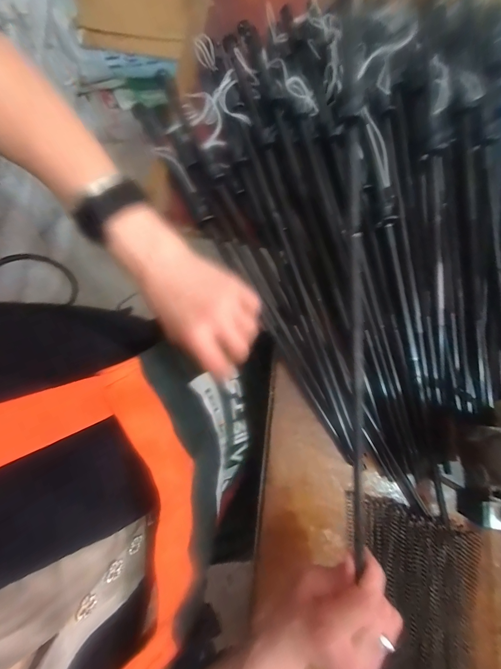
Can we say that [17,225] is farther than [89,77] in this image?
No

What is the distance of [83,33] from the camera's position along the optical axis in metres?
1.035

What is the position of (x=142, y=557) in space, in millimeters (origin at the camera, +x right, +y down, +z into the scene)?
(-69, 143, 201)

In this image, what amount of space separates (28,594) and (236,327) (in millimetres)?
190

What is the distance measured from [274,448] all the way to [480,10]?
0.651 meters

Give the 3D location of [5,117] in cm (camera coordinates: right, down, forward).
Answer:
(-18.0, -16.1, 22.0)

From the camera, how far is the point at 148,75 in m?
1.096

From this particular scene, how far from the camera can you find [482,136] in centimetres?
36.0

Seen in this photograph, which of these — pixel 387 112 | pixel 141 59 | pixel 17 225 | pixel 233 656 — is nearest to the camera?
pixel 233 656

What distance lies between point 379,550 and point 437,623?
96mm

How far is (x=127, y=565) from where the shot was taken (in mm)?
191

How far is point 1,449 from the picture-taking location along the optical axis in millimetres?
131

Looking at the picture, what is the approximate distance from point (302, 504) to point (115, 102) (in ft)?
5.016

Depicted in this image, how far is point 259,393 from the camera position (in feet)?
1.586

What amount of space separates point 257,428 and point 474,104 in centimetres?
54.4

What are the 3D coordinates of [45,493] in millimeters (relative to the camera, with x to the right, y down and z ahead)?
(-97, 75, 150)

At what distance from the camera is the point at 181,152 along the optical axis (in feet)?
1.323

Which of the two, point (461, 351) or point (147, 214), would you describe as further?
point (461, 351)

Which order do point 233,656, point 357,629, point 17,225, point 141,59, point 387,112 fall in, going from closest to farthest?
point 357,629 → point 233,656 → point 387,112 → point 17,225 → point 141,59

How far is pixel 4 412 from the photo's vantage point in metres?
0.133

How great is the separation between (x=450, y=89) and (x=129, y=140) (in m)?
1.385

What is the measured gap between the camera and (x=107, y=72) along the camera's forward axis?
3.513ft

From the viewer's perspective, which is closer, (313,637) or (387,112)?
(313,637)
